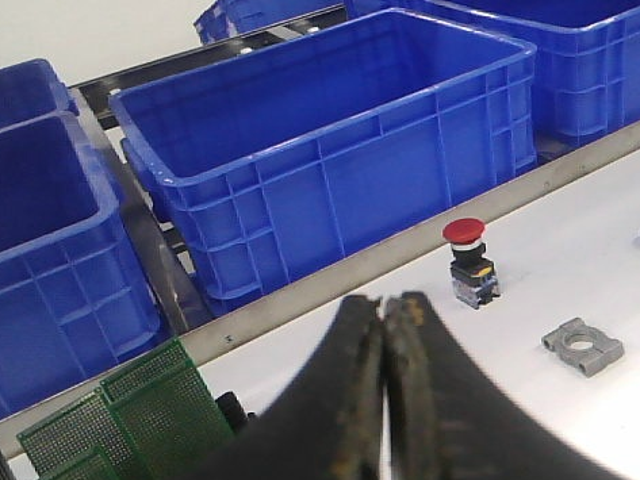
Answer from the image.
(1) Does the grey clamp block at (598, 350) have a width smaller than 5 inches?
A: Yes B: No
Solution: A
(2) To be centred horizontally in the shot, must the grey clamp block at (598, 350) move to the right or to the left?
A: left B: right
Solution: A
